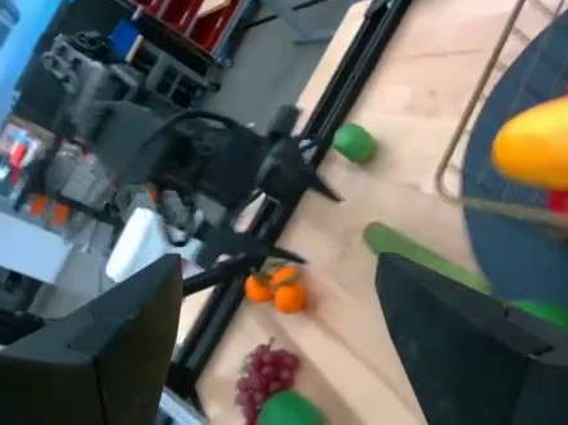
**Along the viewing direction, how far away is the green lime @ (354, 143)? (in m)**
0.542 m

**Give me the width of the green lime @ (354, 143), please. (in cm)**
5.8 cm

